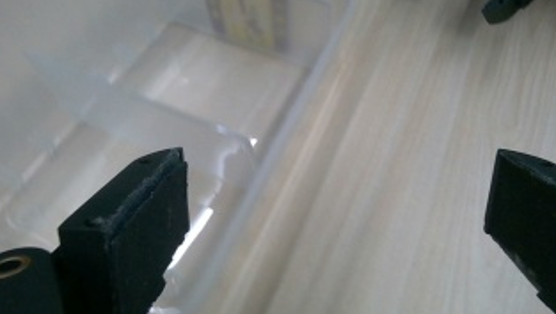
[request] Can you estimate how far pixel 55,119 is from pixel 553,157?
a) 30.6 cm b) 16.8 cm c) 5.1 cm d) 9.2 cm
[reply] a) 30.6 cm
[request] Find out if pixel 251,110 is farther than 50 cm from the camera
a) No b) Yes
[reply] a) No
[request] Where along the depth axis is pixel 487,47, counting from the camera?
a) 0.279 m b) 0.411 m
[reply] a) 0.279 m
